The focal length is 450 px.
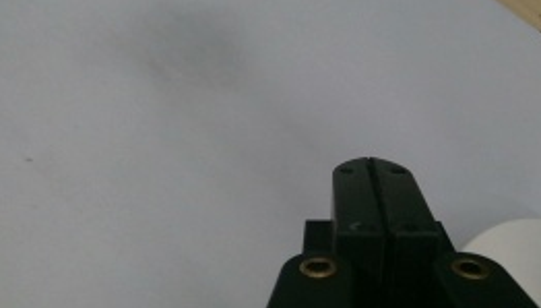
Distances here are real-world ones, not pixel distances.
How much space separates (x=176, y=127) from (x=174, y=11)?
0.07 metres

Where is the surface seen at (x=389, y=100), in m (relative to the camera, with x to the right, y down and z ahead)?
(0.061, -0.028, 0.227)

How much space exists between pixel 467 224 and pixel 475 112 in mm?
65

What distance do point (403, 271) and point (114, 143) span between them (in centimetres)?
15.7

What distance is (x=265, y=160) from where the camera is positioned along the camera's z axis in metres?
0.20

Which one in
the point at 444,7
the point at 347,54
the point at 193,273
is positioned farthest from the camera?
the point at 444,7

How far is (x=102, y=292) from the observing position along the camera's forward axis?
0.571 ft

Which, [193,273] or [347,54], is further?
[347,54]

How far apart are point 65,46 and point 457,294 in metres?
0.21

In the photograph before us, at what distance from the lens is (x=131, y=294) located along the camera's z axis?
174mm

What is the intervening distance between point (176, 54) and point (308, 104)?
69 mm

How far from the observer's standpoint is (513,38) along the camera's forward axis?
0.840 ft

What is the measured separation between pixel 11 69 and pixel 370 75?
16.9cm

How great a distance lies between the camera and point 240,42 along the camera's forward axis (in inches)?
9.24

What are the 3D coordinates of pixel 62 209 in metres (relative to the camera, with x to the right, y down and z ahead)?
(-0.081, 0.022, 0.187)

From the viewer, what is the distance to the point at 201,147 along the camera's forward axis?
20.5cm

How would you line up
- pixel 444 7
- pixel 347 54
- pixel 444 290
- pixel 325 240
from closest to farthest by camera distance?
pixel 444 290
pixel 325 240
pixel 347 54
pixel 444 7

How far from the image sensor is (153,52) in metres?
0.23

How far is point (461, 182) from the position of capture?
0.681 ft

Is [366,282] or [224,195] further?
[224,195]

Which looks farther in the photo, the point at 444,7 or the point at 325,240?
the point at 444,7

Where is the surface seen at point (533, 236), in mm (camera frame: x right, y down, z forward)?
(104, 33, 166)

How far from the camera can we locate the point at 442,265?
71 mm
